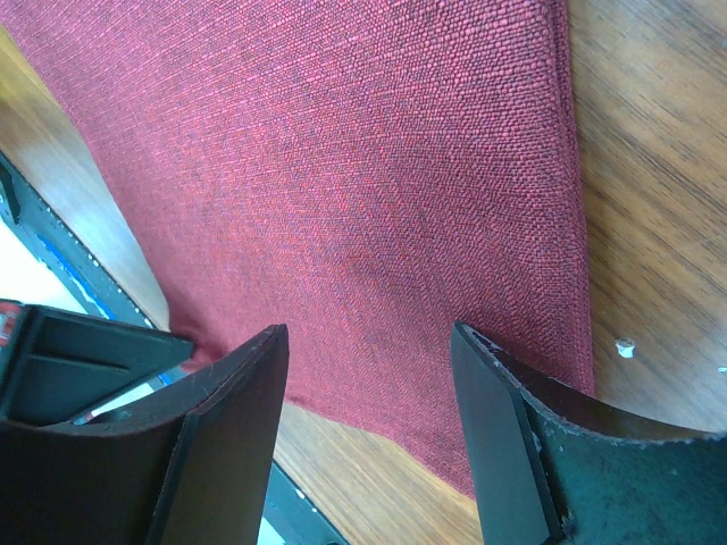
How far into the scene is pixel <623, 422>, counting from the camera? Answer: Approx. 2.7in.
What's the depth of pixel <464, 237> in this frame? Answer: Approx. 5.1in.
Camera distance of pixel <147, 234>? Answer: Approx. 10.4in.
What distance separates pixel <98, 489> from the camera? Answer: Approx. 2.1in.
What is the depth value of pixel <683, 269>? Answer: Approx. 4.0in.
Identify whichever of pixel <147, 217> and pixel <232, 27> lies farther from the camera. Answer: Pixel <147, 217>.
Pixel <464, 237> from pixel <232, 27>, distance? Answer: Approx. 4.0in.
